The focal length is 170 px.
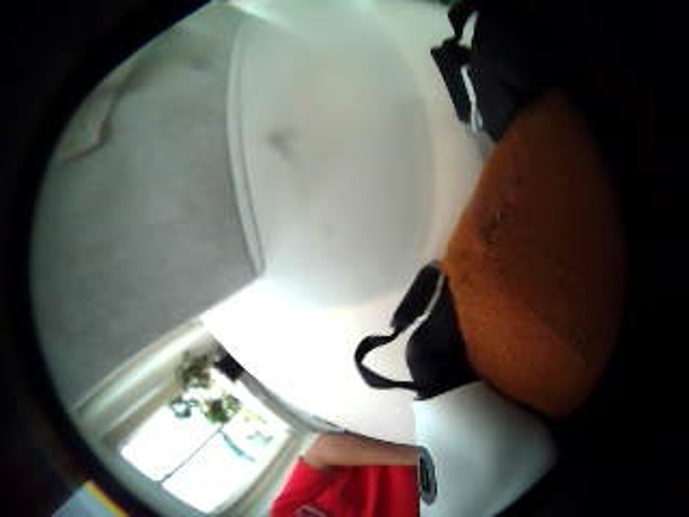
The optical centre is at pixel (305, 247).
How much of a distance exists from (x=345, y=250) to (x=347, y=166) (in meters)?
0.044

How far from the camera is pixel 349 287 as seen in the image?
9.9cm

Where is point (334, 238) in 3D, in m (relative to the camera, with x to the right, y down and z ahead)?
(0.016, -0.005, 0.091)

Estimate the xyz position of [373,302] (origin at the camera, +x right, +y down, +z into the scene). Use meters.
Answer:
(0.041, 0.033, 0.094)

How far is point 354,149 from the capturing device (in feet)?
0.221

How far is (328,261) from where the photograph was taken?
10.0 centimetres

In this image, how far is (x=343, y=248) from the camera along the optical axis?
91 millimetres

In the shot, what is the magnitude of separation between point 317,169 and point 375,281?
0.068 meters

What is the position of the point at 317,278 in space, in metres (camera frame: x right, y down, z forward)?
(0.008, 0.021, 0.109)

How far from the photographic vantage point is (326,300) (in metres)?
0.113

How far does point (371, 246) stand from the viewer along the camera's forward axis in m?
0.082

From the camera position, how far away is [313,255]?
10.3 centimetres

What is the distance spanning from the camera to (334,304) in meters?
0.111

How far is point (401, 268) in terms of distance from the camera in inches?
3.04
